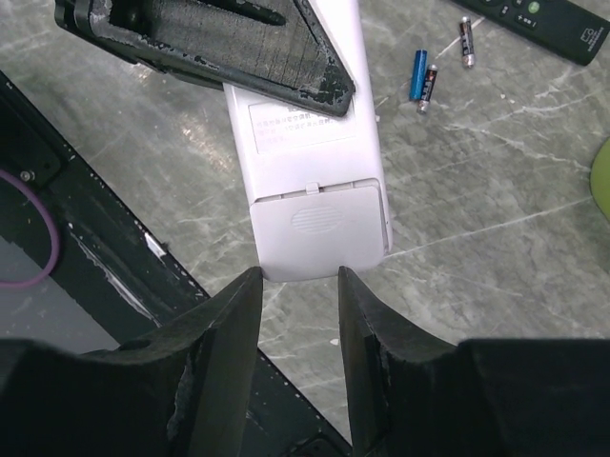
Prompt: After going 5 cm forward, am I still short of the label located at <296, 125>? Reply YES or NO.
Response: NO

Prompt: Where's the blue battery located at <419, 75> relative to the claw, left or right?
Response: Right

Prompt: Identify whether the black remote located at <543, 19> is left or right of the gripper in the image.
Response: Right

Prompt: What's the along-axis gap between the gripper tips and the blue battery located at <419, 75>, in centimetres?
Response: Approximately 24.7 cm

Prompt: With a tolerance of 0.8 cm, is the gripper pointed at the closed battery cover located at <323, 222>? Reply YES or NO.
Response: NO

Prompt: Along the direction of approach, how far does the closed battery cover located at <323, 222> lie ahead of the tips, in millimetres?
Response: Approximately 12 mm

